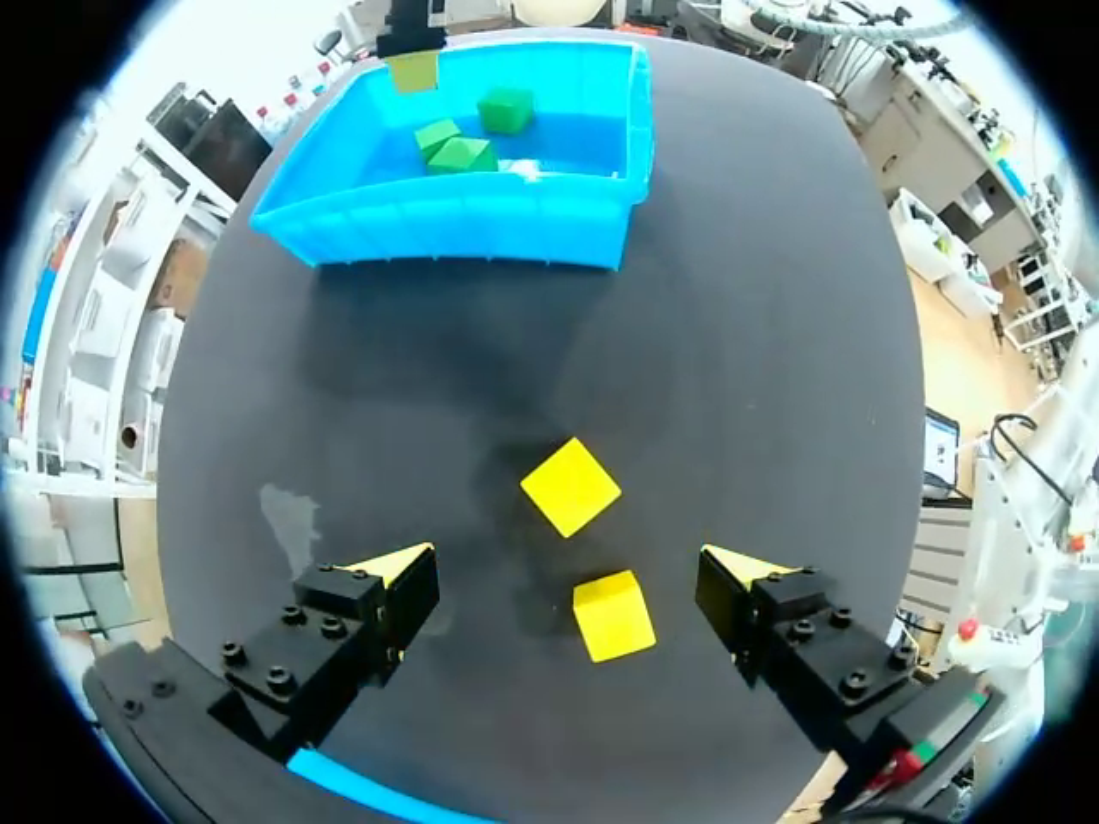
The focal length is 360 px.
The yellow cube at x=570, y=488 measures 29 mm across.
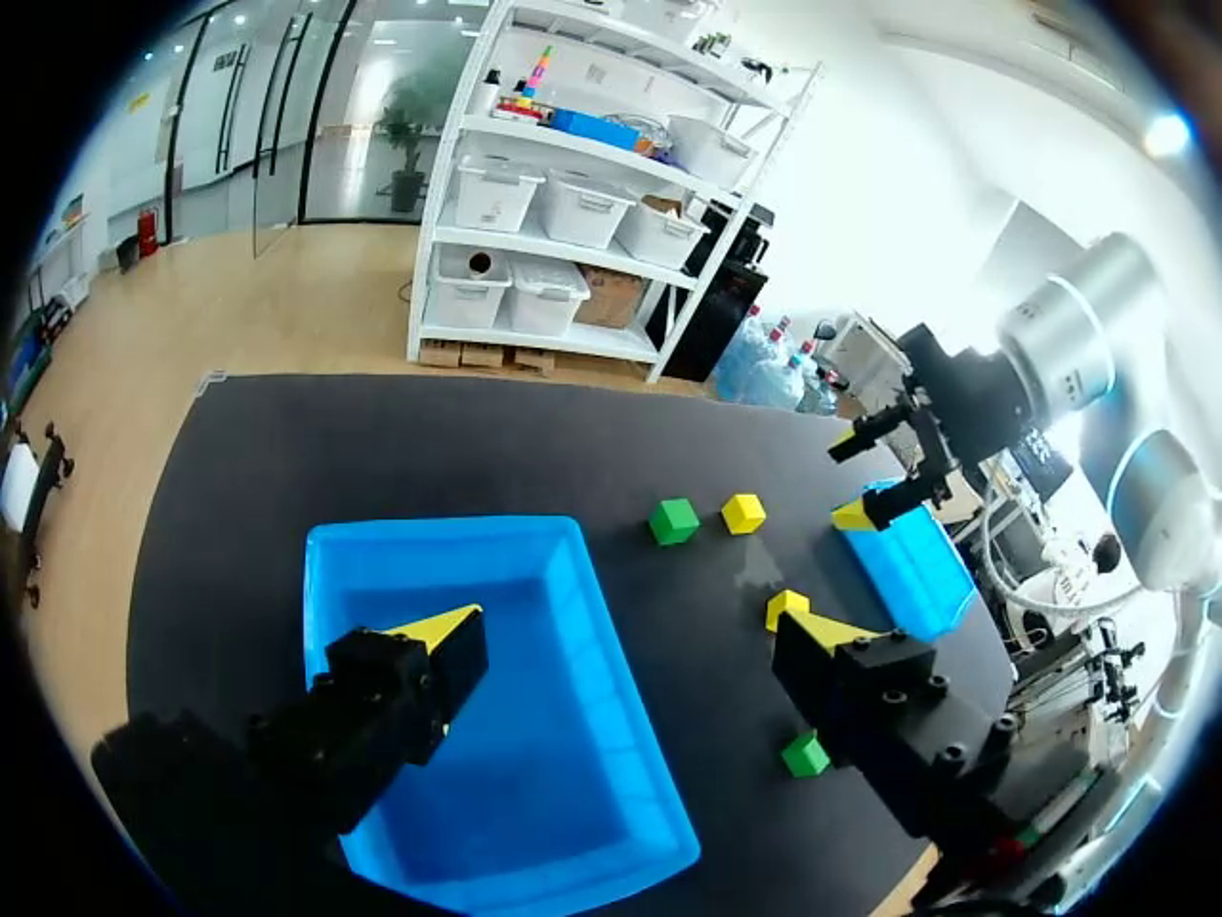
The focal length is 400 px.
The green cube at x=673, y=524 measures 41 mm across.
